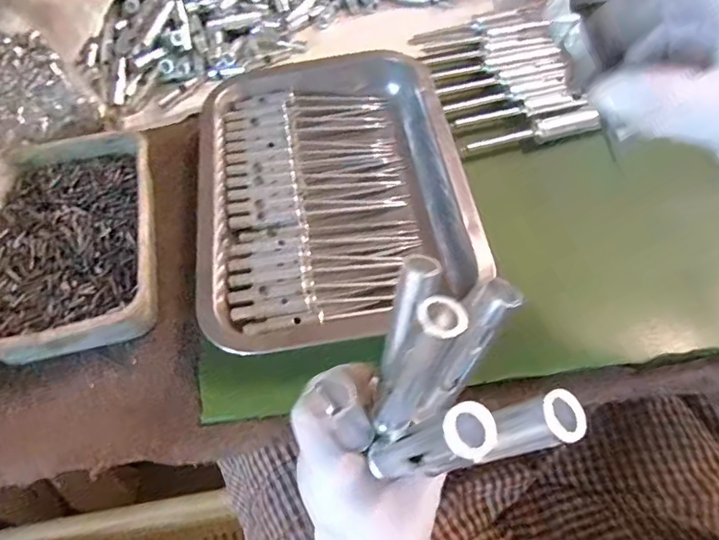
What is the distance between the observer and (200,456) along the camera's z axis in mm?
311

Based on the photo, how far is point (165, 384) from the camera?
1.090 ft

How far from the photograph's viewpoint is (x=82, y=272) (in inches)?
13.75

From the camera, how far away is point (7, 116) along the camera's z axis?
0.423 metres

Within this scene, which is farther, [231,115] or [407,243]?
[231,115]

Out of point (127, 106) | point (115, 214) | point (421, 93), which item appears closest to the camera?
point (115, 214)

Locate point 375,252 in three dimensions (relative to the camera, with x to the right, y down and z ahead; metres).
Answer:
(0.011, -0.012, 0.368)

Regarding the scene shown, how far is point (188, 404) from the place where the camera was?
0.326m

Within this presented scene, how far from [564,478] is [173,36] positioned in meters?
0.526

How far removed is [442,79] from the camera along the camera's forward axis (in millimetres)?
451

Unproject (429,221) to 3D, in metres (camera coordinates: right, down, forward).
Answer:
(0.051, -0.036, 0.379)

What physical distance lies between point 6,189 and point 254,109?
20.4 cm

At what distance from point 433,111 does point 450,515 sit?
312 millimetres

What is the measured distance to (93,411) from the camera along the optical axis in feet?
1.047

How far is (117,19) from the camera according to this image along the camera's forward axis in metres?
0.476

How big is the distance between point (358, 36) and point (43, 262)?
342 millimetres

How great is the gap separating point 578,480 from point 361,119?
0.358 meters

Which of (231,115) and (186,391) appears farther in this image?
(231,115)

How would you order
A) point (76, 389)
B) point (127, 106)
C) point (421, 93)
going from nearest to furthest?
point (76, 389) → point (421, 93) → point (127, 106)

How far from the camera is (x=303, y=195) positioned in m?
0.394

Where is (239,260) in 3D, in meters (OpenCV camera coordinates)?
(-0.084, -0.007, 0.350)

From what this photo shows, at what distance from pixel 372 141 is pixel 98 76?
269 millimetres

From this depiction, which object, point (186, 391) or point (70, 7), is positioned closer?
point (186, 391)
